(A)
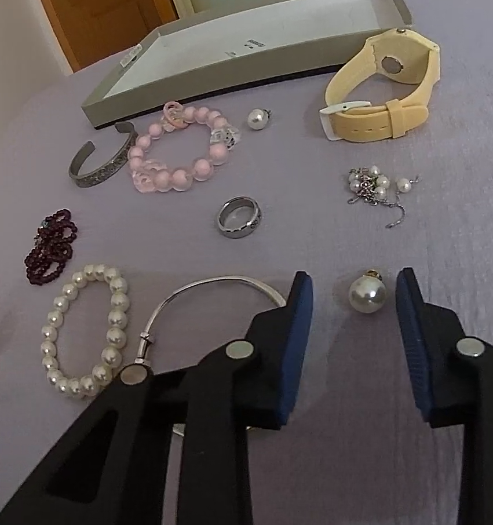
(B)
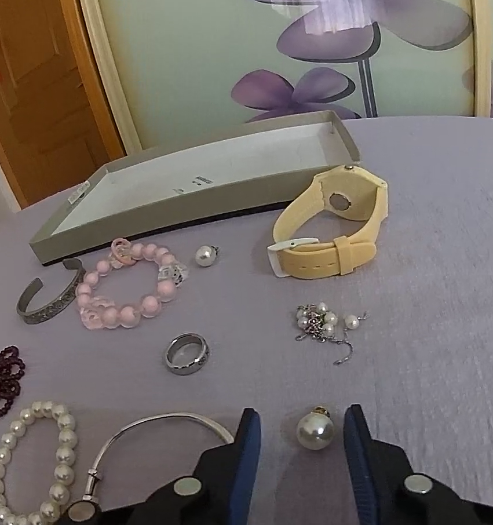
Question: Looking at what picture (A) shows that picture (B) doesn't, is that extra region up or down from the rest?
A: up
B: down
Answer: B

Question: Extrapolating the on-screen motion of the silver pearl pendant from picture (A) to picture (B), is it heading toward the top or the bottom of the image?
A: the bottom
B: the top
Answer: A

